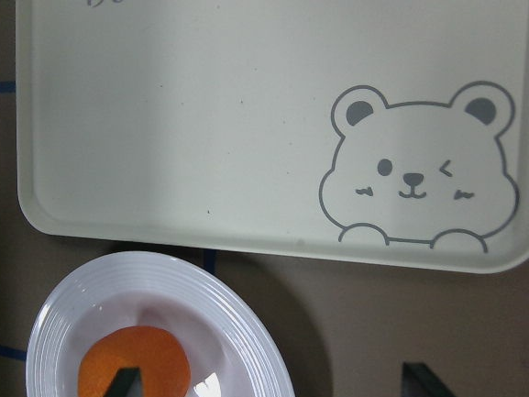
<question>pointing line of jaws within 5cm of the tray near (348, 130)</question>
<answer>No.</answer>
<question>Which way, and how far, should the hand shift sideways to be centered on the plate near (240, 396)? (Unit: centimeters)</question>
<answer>Left 1.0cm.</answer>
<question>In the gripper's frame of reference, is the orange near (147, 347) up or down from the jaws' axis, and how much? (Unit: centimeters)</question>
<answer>Down 4.1cm.</answer>
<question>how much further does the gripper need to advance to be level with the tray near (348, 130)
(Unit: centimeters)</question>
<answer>12.7cm.</answer>
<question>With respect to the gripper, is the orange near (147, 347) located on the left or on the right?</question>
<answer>Left.</answer>
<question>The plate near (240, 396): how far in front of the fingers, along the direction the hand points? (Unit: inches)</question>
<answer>5.3in.</answer>
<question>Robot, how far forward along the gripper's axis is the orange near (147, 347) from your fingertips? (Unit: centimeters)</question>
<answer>12.0cm.</answer>
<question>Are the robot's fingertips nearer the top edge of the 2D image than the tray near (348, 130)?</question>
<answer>No.</answer>
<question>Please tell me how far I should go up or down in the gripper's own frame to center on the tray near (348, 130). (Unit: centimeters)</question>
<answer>Up 10.2cm.</answer>
